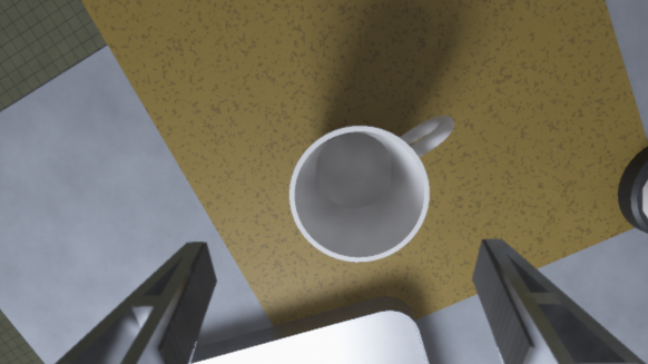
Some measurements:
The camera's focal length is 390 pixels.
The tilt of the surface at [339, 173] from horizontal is 0 deg.
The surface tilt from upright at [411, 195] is 5 deg.
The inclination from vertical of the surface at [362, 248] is 3 deg.
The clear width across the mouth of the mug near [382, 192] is 8.5cm.
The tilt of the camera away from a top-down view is 12 deg.
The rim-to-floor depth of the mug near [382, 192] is 9.5cm.
